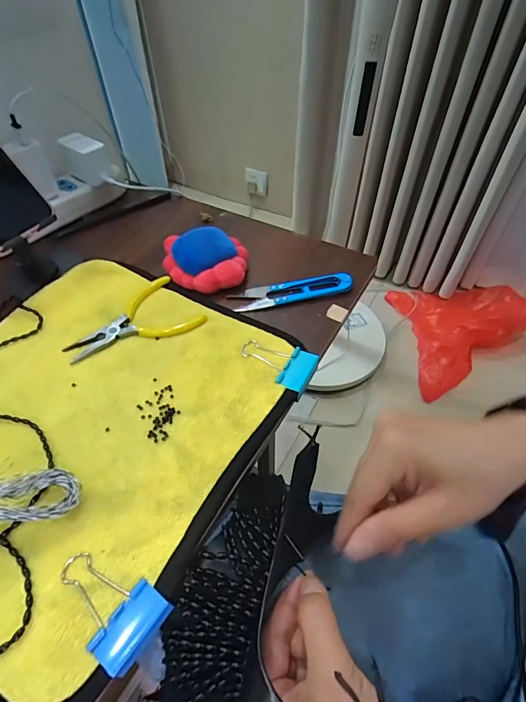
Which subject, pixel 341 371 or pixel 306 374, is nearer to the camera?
pixel 306 374

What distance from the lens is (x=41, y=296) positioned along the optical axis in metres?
0.363

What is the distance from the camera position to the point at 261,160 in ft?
4.307

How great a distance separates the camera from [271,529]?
0.858 feet

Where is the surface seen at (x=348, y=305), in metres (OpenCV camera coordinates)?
(0.081, -0.043, 0.367)

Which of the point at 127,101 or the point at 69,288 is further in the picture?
the point at 127,101

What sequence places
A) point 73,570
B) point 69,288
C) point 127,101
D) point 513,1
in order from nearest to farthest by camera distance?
point 73,570 → point 69,288 → point 513,1 → point 127,101

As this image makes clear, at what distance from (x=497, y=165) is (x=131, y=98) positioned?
3.740ft

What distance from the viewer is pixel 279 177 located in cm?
136.5

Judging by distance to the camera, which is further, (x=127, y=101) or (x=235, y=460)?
(x=127, y=101)

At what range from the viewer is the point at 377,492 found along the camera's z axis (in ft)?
0.726

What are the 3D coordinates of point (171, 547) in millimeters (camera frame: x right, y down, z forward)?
(-55, 120, 234)

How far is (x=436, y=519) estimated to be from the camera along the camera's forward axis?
0.210 metres

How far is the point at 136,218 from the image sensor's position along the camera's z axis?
47.4 centimetres

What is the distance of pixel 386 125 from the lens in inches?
36.23

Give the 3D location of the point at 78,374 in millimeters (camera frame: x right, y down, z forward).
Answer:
(-151, 20, 315)

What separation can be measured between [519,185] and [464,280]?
1.043 ft

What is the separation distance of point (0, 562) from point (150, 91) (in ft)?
4.878

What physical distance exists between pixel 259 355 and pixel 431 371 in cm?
78.9

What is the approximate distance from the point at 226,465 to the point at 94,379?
13.4 cm

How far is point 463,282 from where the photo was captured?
122.4cm

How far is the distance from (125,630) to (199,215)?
407 millimetres

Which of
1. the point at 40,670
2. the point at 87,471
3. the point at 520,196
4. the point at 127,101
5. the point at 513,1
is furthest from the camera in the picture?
the point at 127,101
